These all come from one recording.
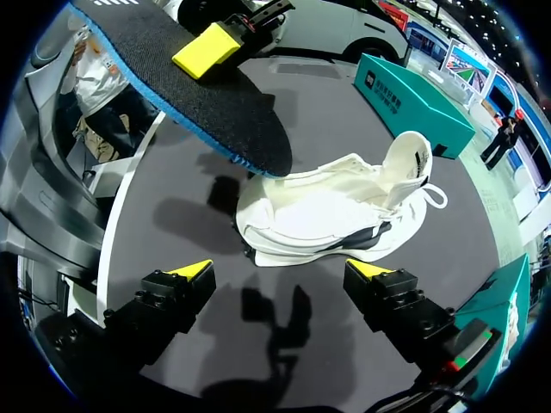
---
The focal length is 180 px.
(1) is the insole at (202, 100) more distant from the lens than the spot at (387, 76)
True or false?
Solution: false
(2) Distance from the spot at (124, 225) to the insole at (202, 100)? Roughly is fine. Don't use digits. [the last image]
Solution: twelve inches
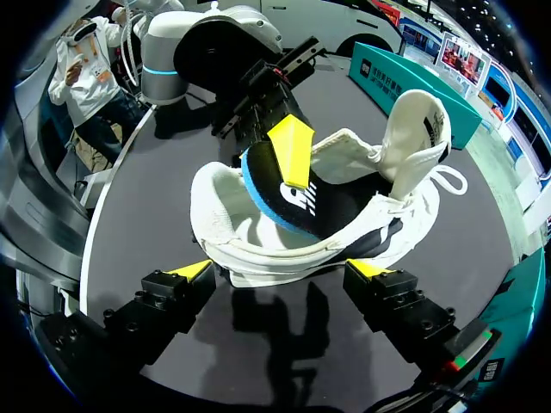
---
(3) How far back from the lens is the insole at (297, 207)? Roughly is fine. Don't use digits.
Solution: four inches
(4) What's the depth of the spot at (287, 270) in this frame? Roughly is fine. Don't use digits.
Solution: five inches
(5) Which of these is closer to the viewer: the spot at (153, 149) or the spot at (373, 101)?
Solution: the spot at (153, 149)
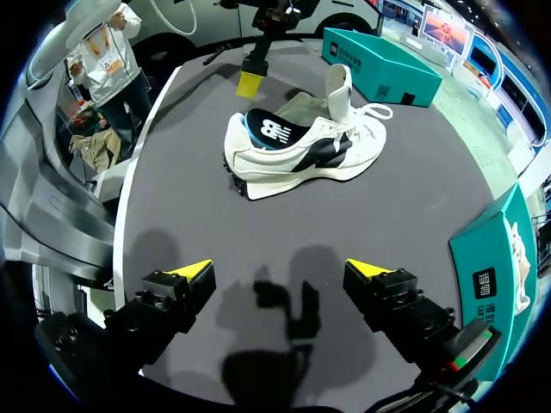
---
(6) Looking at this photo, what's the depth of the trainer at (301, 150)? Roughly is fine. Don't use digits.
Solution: nine inches
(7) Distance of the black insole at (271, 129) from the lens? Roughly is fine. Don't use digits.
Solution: nine inches
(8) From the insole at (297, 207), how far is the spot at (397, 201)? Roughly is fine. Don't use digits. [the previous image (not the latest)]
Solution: three inches
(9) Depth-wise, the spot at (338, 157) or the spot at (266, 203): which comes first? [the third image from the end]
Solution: the spot at (266, 203)
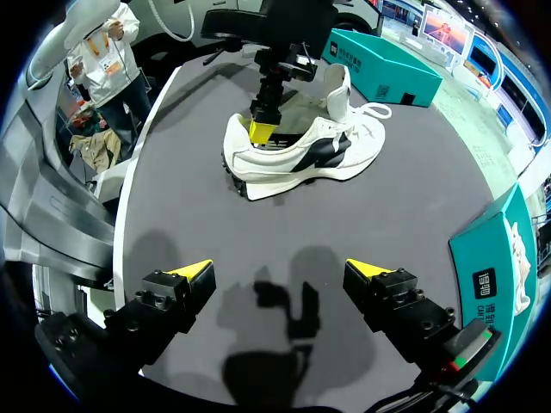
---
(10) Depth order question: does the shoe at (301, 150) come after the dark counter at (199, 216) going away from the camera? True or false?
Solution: false
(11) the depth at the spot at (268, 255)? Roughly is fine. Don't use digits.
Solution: ten inches
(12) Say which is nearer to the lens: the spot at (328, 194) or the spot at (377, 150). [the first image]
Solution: the spot at (328, 194)
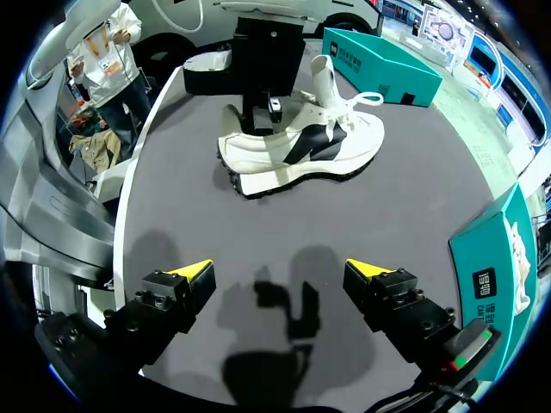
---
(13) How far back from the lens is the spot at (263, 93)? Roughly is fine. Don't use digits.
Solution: six inches
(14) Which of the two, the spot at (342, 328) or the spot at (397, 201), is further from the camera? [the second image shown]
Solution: the spot at (342, 328)
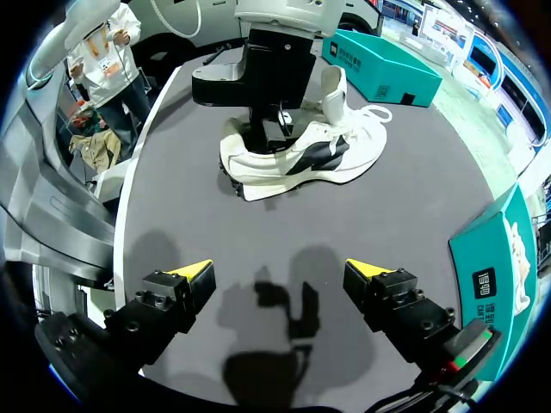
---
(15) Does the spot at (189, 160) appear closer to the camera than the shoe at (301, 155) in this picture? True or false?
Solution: false
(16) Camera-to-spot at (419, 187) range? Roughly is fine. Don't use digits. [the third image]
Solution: eleven inches
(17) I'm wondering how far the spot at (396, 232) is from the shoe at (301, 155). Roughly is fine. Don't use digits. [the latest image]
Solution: eight inches
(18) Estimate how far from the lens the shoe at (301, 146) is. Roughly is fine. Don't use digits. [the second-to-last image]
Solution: nine inches
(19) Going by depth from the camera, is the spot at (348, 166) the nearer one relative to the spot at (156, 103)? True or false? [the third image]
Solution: true
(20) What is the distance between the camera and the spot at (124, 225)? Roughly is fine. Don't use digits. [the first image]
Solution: nine inches
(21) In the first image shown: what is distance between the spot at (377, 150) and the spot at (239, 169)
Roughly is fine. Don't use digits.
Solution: eleven inches
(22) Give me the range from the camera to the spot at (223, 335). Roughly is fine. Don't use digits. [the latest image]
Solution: eight inches
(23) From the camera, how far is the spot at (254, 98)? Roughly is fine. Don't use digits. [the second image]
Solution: five inches
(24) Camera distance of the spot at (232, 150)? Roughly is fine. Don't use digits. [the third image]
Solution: eight inches
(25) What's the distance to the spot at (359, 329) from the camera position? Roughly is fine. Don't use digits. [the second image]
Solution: six inches
